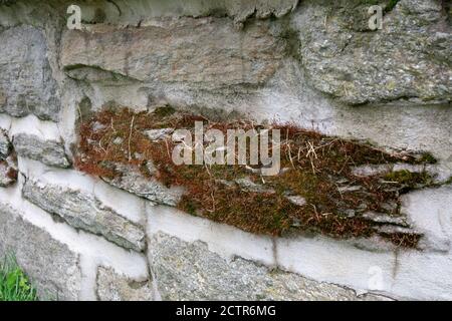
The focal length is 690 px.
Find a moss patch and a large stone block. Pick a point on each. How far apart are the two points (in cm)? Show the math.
Moss patch: pixel (271, 204), depth ≈ 114.4 cm
Large stone block: pixel (227, 277), depth ≈ 123.6 cm
Gap in the image plane ≈ 15.5 cm
Depth gap = 123.6 − 114.4 = 9.2 cm
Distance = √(gap in the image plane² + depth gap²) = √(15.5² + 9.2²) = 18.0 cm
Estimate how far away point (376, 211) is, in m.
1.072
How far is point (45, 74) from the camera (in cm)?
144.1
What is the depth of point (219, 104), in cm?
121.1
